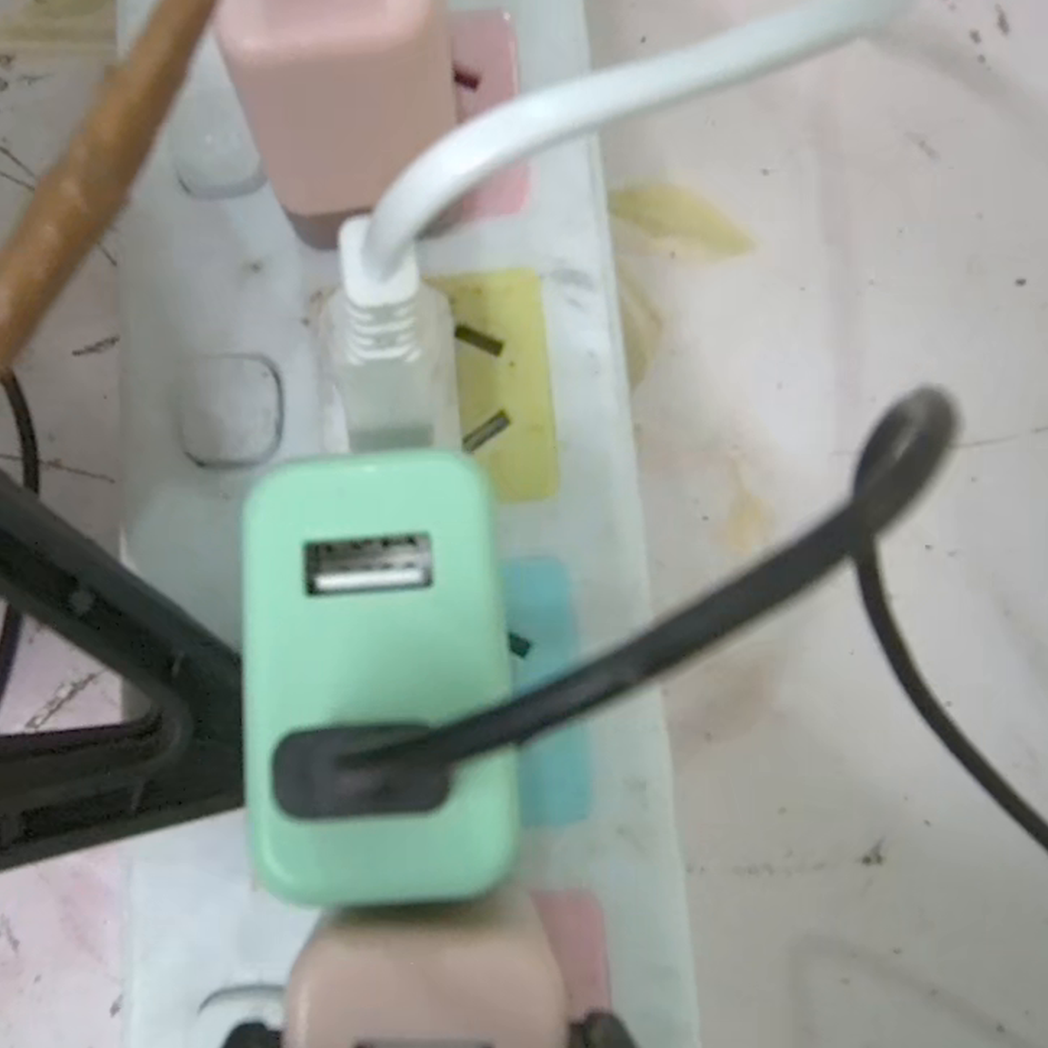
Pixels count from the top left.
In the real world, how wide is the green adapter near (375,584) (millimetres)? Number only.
24
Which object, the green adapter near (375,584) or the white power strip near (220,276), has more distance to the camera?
white power strip
